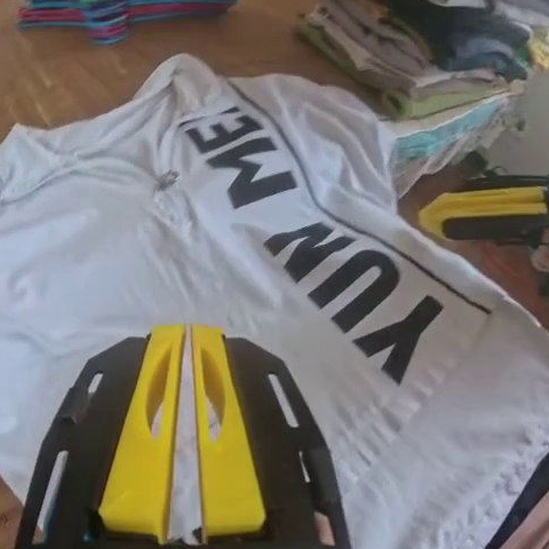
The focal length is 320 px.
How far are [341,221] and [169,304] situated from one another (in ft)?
0.61

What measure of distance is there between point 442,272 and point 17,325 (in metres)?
0.37

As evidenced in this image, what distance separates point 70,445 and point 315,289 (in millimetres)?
227

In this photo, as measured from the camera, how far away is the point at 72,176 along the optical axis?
0.895 ft

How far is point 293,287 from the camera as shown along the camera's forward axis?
0.27m

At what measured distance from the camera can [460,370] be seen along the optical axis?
0.750ft

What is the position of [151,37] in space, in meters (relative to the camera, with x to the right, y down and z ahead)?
(-0.182, -0.420, 0.456)

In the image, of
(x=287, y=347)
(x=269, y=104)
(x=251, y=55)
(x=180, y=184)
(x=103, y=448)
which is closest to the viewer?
(x=103, y=448)

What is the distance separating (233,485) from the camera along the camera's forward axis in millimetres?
61

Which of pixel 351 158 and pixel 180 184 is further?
pixel 351 158

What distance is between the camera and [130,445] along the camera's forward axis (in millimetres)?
64

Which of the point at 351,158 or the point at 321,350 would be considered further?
the point at 351,158

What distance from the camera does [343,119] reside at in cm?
38.8

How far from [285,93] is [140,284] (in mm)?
305

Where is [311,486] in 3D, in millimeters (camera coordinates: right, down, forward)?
(11, 47, 64)

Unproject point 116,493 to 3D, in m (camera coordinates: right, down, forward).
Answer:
(-0.032, 0.046, 0.052)

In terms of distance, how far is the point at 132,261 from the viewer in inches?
9.79

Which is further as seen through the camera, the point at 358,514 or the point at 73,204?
the point at 73,204

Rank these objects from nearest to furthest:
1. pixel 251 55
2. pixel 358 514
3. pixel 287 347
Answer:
pixel 358 514, pixel 287 347, pixel 251 55

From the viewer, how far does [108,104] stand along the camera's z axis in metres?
0.34

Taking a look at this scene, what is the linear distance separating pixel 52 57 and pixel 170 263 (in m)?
0.47

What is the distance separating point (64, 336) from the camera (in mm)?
209

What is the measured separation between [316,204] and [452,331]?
0.17m
